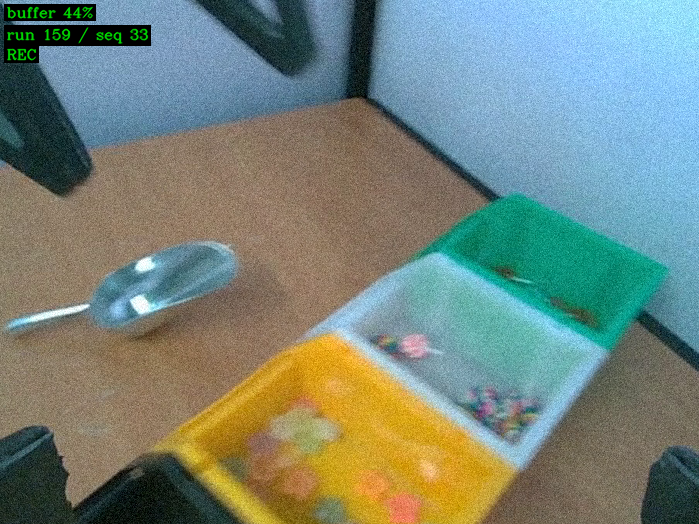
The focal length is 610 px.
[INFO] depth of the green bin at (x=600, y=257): 0.492 metres
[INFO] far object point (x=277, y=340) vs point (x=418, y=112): point (x=418, y=112)
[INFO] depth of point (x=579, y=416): 0.459 metres
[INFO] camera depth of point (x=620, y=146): 0.530 metres
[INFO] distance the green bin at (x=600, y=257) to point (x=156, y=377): 0.362 metres
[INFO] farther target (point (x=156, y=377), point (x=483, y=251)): point (x=483, y=251)
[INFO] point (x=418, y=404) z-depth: 0.361 metres
